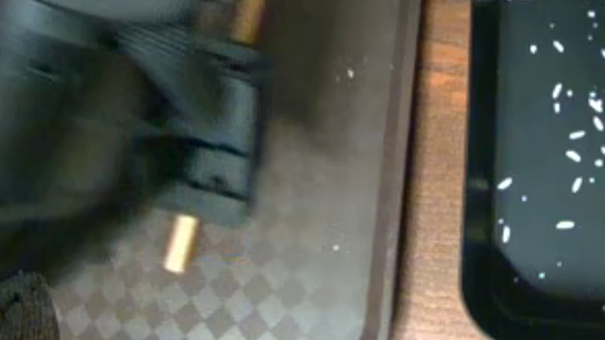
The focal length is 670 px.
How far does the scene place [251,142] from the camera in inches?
9.49

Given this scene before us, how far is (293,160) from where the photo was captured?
34.4 cm

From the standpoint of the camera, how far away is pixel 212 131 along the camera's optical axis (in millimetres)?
246

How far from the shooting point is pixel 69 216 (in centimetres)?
17.8

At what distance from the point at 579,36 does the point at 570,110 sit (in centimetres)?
3.7

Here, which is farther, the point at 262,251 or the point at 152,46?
the point at 262,251

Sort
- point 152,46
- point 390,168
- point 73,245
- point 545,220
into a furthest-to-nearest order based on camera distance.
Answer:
1. point 390,168
2. point 545,220
3. point 73,245
4. point 152,46

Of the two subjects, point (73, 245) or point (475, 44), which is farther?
point (475, 44)

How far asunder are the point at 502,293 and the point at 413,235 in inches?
1.88

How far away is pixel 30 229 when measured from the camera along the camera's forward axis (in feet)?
0.56

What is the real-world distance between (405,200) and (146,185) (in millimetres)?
136

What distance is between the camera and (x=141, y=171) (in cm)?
22.6

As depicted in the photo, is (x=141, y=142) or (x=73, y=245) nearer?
(x=73, y=245)

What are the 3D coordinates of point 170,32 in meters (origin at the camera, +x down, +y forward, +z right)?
(-0.033, 0.160, -0.031)

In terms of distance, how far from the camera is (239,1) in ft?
1.20

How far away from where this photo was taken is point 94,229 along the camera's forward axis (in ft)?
0.66

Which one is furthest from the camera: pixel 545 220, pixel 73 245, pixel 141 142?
pixel 545 220

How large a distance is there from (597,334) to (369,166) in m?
0.13

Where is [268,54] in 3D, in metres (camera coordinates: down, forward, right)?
(-0.062, 0.358, -0.018)

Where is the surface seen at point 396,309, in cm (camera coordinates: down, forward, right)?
(6.4, 31.6, 4.4)

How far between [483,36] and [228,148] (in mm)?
139

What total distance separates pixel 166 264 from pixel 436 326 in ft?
0.46

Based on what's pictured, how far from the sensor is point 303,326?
33.1cm
